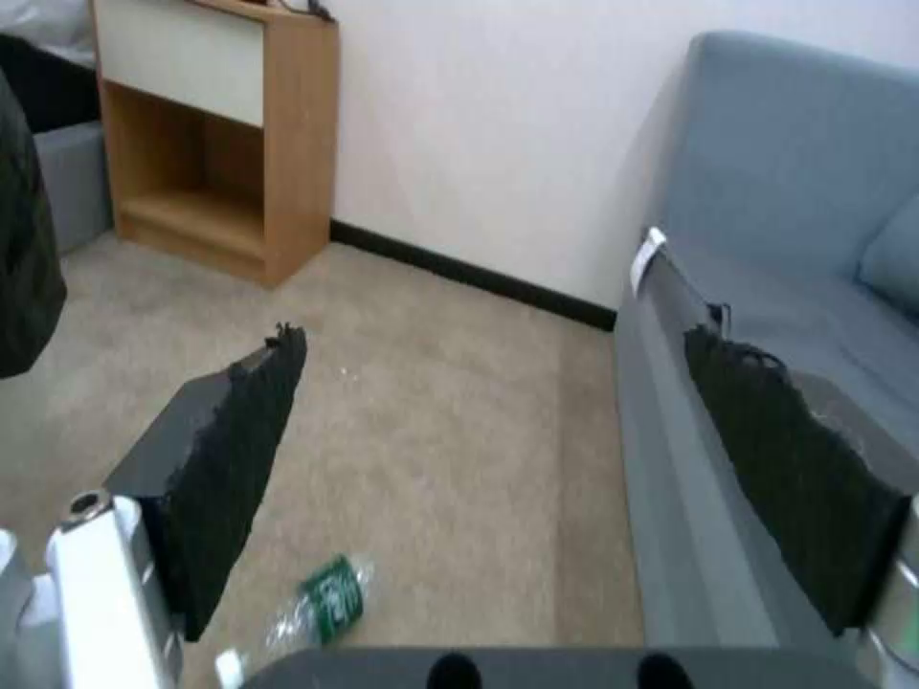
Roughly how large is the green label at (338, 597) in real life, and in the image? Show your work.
Real size ~ 5.2 cm
Opposite edges: (313, 607), (360, 589)
Size in pixels = sqrt((360 - 313)**2 + (607 - 589)**2) = 50 px
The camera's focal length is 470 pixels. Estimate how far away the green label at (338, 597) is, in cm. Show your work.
Distance = focal length * real size / size in pixels = 470 * 5.2 / 50 = 48.9 cm
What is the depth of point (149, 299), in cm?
95.1
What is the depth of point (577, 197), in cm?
118.7
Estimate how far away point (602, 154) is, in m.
1.142
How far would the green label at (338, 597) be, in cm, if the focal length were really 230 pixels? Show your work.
Distance = focal length * real size / size in pixels = 230 * 5.2 / 50 = 23.9 cm
